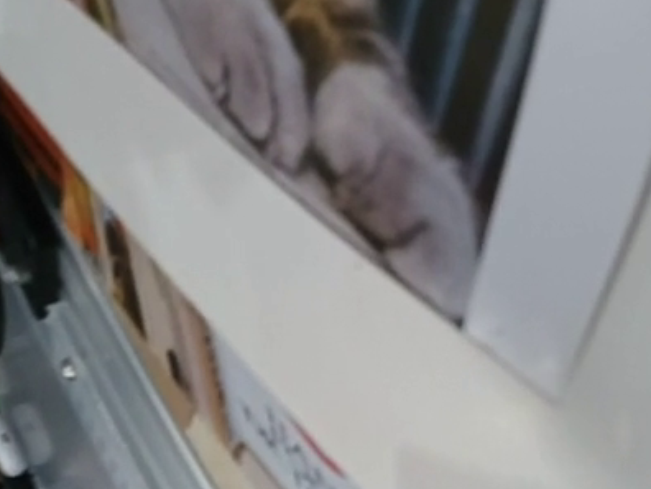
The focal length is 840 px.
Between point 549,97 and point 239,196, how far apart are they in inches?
3.13

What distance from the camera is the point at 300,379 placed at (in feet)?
0.52

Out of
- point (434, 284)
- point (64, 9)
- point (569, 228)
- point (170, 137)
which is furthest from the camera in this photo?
point (64, 9)

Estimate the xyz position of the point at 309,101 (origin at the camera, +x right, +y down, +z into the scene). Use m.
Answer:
(-0.002, -0.021, 0.121)

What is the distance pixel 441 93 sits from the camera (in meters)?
0.10

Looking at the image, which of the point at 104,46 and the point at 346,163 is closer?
the point at 346,163

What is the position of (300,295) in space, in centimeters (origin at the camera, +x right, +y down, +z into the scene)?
(-0.4, 0.9, 14.6)

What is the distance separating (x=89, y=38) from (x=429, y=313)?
12.1 cm

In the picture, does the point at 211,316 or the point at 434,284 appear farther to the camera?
the point at 211,316

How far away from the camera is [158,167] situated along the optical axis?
181 millimetres

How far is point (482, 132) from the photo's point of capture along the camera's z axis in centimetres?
9.3

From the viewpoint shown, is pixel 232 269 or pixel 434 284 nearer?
pixel 434 284

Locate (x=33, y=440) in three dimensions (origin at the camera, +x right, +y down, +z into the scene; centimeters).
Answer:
(-22.3, 15.0, 62.1)

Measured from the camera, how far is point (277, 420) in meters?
0.18

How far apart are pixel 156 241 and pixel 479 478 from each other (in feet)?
0.34

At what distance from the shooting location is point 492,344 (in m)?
0.11

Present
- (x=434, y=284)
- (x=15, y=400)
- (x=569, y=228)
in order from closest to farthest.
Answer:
(x=569, y=228), (x=434, y=284), (x=15, y=400)

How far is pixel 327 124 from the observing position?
11.9 cm

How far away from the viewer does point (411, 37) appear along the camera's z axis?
0.319 ft

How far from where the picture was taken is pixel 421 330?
11.9 centimetres

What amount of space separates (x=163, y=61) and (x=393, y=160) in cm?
7.0

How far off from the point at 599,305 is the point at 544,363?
1.4 cm

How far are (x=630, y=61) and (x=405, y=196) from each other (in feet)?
0.14
